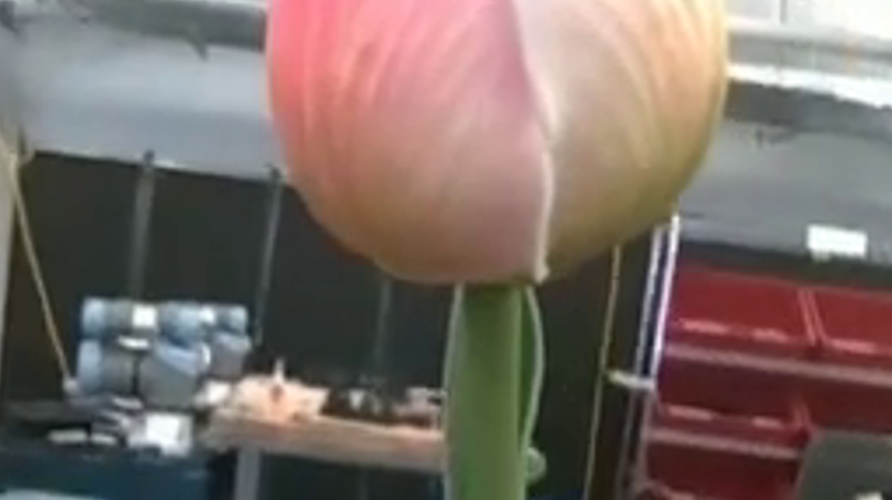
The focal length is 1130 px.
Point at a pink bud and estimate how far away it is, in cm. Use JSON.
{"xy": [498, 22], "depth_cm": 8.1}
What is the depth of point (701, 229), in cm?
420.1
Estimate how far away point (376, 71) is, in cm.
8.4
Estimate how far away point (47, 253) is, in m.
3.912
